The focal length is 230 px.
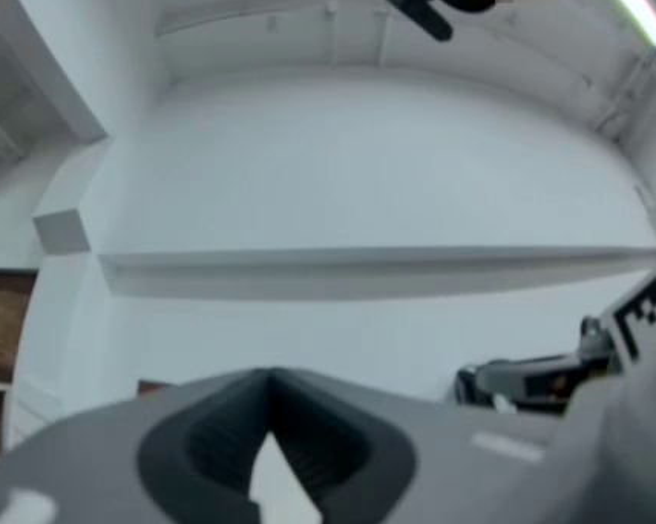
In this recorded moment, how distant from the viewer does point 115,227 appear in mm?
743

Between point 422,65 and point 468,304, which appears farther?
point 422,65

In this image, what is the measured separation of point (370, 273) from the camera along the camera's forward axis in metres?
0.95

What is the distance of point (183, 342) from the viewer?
0.76m

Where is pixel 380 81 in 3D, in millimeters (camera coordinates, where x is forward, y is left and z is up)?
(1384, -429, 1226)

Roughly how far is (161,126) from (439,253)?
1668 millimetres

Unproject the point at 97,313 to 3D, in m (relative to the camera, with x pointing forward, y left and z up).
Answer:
(0.671, 0.976, -0.244)

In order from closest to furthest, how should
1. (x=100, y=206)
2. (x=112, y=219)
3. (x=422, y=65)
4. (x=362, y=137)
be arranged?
(x=100, y=206) → (x=112, y=219) → (x=362, y=137) → (x=422, y=65)

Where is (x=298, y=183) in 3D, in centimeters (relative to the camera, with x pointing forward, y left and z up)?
(91.6, 11.5, 32.6)

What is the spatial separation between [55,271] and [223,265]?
836 millimetres

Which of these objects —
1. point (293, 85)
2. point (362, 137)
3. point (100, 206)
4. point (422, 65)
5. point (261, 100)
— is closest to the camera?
point (100, 206)

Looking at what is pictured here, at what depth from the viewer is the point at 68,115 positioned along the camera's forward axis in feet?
1.84

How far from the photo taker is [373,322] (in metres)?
0.88

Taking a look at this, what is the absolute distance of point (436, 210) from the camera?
927 mm

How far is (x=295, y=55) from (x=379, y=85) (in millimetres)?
691

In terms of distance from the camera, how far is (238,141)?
3.298ft

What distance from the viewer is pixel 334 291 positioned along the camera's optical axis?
909 millimetres

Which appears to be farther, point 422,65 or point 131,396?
point 422,65

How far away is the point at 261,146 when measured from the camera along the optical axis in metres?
1.00

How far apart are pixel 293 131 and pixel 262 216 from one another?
551mm

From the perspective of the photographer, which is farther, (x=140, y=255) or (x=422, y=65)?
(x=422, y=65)

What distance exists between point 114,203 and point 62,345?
0.70 metres

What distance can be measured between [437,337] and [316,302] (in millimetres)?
491
